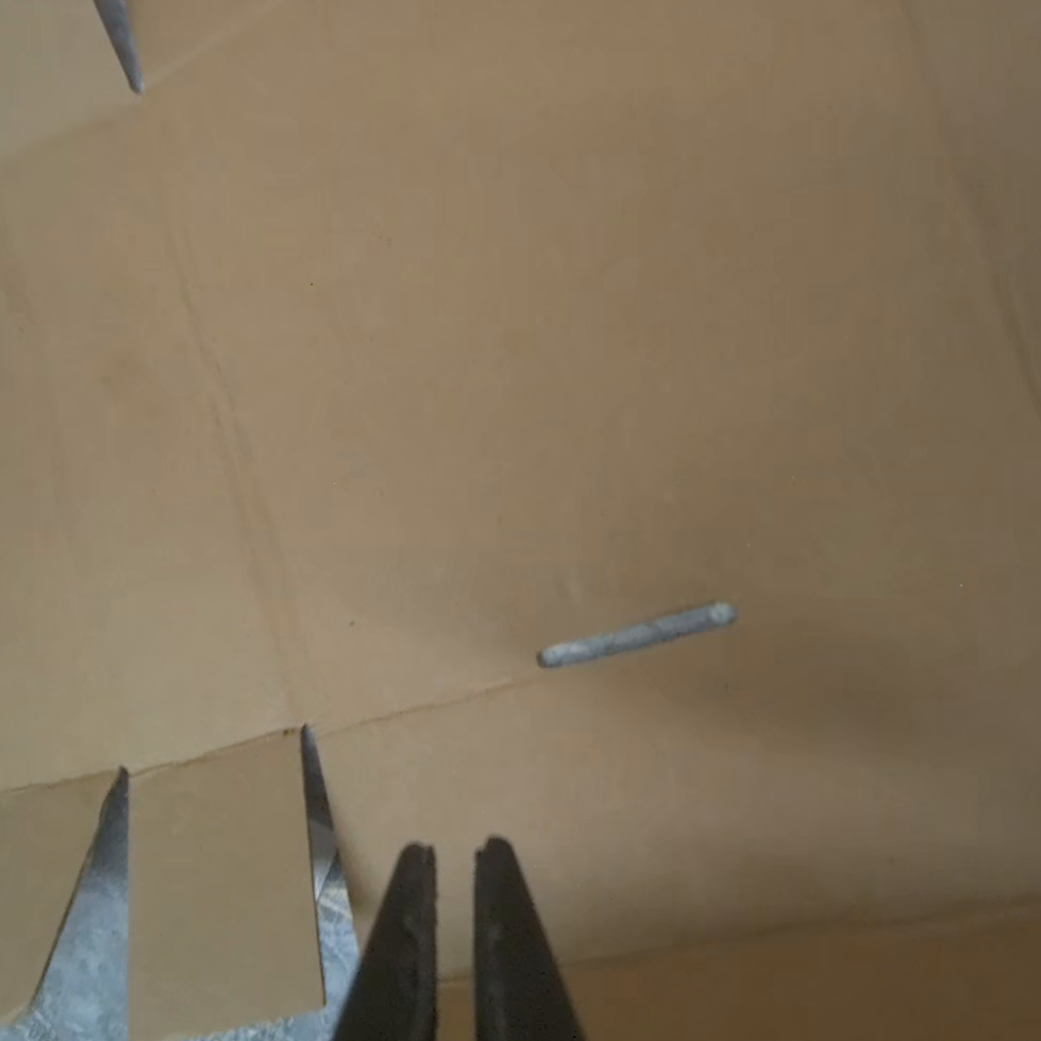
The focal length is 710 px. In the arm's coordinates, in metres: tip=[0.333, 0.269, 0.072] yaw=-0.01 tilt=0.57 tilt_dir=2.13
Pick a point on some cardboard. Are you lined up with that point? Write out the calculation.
Cardboard: at (803, 218)
Where the gripper would land: (537, 730)
Gap right in the picture ≈ 0.051 m
Gap up in the picture ≈ 0.095 m
Picture right, in the arm's axes = (cos(yaw), sin(yaw)) = (cos(-0.01), sin(-0.01)) = (1.000, -0.010)
Picture up, in the arm's axes = (-sin(yaw), cos(yaw)) = (0.010, 1.000)
Move = gap right · picture right + gap up · picture up = 0.051 · (1.000, -0.010) + 0.095 · (0.010, 1.000) = (0.052, 0.094) m
Goal = tip + move = (0.333, 0.269) + (0.052, 0.094) = (0.385, 0.363) m
Length of the move = √(0.052² + 0.094²) = 0.107 m
Lined up (within 0.02 m)? 0.107 ≥ 0.02, so no
